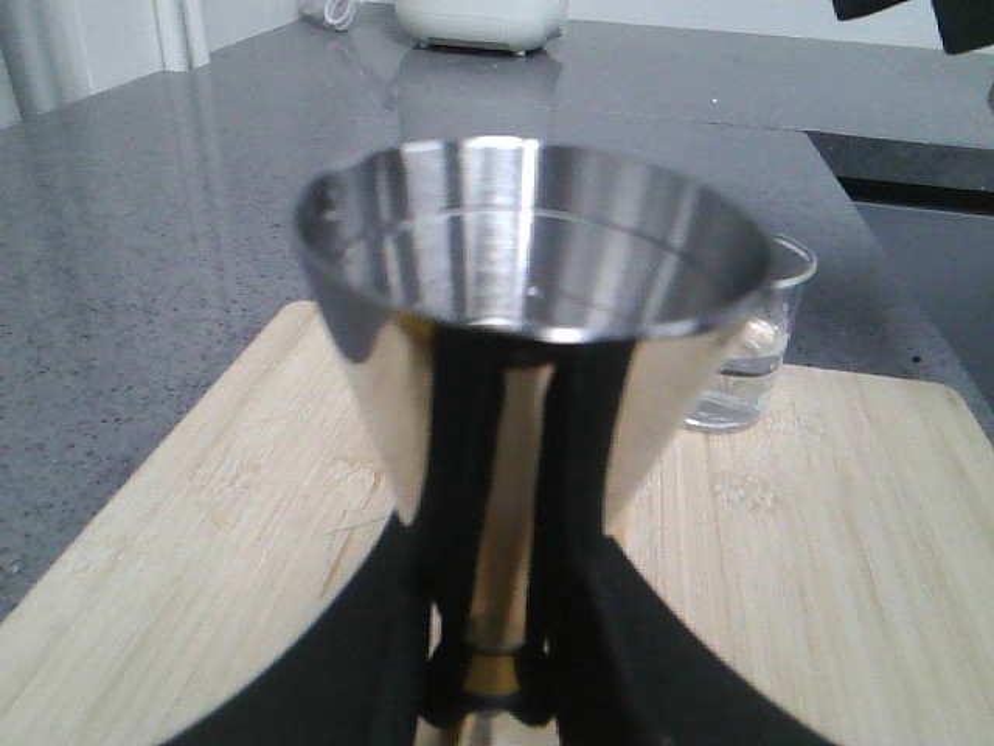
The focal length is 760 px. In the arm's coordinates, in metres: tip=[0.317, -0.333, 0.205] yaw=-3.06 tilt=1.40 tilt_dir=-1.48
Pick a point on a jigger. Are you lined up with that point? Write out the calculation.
Jigger: at (533, 302)
Spot straight below the gripper: (495, 559)
Offset right in the image ≈ 0.004 m
Offset up in the image ≈ 0.001 m
Image right, in the arm's axes = (cos(yaw), sin(yaw)) = (cos(-3.06), sin(-3.06)) = (-0.997, -0.082)
Image up, in the arm's axes = (-sin(yaw), cos(yaw)) = (0.082, -0.997)
Move = offset right · image right + offset up · image up = 0.004 · (-0.997, -0.082) + 0.001 · (0.082, -0.997) = (-0.004, -0.001) m
Target = tip + move = (0.317, -0.333) + (-0.004, -0.001) = (0.313, -0.334) m
Length of the move = √((-0.004)² + (-0.001)²) = 0.004 m
Lined up (within 0.02 m)? 0.004 < 0.02, so yes
